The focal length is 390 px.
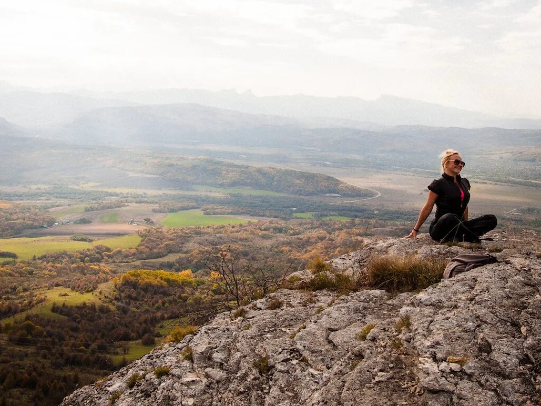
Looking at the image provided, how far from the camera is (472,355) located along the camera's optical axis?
4.62 m

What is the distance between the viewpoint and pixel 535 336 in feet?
15.3

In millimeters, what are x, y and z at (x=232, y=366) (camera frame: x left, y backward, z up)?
(582, -6534, -2632)

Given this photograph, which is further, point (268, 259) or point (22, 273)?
point (22, 273)

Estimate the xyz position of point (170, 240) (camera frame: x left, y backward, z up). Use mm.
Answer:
(19095, -78086, -7116)

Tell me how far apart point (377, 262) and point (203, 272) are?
4909cm

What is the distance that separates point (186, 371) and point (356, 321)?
116 inches

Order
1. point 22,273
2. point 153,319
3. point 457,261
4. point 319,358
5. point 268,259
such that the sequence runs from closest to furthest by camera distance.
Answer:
point 319,358 → point 457,261 → point 153,319 → point 268,259 → point 22,273

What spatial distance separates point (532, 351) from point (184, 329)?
6808 millimetres

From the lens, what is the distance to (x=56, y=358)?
26775 mm

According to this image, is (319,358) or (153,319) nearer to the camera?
(319,358)

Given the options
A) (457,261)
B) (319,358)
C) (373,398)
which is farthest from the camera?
(457,261)

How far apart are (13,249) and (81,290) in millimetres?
42414

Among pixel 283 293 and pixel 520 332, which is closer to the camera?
pixel 520 332

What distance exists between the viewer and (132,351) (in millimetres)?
26688

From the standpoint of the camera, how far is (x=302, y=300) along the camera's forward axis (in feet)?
26.8

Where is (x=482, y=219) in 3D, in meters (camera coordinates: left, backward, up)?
(-4.86, -8.62, -0.39)

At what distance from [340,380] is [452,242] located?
16.3 feet

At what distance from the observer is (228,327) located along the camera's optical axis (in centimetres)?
769

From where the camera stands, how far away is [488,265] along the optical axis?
6.80 meters

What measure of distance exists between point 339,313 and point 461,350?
2.50 m

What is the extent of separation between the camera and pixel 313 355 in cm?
602

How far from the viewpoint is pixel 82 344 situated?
29.2m
